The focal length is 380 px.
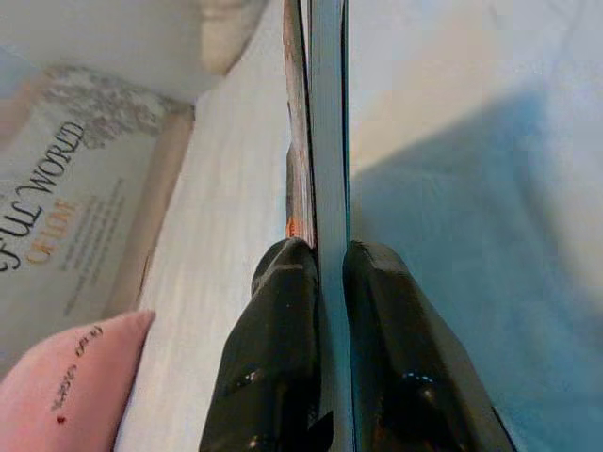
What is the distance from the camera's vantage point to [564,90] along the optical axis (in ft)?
0.53

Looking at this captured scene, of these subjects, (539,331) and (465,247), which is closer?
(539,331)

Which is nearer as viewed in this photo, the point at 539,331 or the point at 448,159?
the point at 539,331

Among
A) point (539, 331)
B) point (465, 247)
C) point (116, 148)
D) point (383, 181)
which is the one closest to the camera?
point (539, 331)

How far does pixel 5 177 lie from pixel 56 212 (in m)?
0.13

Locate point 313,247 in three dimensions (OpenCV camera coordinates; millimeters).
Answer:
(2, 6, 92)

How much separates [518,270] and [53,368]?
58.9cm

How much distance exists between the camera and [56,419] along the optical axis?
47.3 centimetres

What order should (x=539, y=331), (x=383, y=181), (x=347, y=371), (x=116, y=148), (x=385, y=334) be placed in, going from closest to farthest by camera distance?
(x=385, y=334) < (x=347, y=371) < (x=539, y=331) < (x=383, y=181) < (x=116, y=148)

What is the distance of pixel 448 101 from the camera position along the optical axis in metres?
0.22

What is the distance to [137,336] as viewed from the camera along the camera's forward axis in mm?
576

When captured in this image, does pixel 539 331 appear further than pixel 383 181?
No

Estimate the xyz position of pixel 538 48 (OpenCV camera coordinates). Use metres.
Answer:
(0.111, -0.083, 0.180)

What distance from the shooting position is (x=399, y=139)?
0.802ft

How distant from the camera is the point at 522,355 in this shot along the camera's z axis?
0.14m

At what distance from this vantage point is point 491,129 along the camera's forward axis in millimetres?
185

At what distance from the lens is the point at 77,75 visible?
110.8cm

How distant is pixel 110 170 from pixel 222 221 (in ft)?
2.00

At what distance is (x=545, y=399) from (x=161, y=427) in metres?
0.39

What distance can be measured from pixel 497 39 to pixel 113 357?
1.905 ft

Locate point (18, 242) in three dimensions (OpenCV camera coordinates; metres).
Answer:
(-0.580, 0.039, 0.775)

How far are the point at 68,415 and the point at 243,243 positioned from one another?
0.33m

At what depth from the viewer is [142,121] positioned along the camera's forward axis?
1123 millimetres
